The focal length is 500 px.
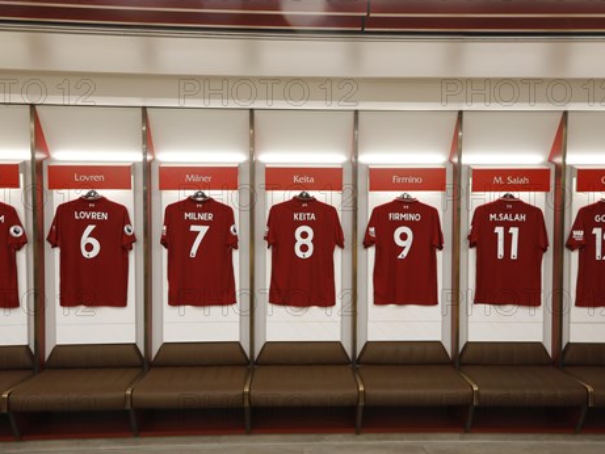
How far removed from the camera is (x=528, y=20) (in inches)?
93.4

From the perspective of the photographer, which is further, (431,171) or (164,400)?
(431,171)

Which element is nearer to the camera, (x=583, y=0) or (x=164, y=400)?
(x=583, y=0)

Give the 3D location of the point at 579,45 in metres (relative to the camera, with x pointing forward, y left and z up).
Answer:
(2.76, -1.53, 1.00)

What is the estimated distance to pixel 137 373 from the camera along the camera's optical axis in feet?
12.5

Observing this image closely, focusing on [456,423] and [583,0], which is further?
[456,423]

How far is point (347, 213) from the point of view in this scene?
4092mm

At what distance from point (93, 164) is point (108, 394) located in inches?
69.2

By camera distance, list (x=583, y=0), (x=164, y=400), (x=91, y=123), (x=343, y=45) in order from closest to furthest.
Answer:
(x=583, y=0)
(x=343, y=45)
(x=164, y=400)
(x=91, y=123)

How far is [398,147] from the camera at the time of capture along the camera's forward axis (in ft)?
13.6

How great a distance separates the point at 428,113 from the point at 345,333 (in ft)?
6.25

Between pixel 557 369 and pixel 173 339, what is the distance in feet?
10.0

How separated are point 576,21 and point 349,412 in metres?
2.92

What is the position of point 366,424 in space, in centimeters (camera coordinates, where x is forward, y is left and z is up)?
(365, -47, -145)

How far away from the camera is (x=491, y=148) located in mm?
4127

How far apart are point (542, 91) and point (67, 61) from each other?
3.21 m

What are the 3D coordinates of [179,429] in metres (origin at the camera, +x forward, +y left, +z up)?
(3.60, 0.89, -1.46)

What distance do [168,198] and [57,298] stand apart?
3.89ft

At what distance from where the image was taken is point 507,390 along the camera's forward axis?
135 inches

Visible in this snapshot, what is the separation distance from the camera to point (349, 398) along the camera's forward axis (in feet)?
11.2

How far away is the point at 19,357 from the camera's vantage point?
3.90m

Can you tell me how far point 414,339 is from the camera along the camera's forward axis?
4097 mm

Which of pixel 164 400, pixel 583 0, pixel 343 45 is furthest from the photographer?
pixel 164 400
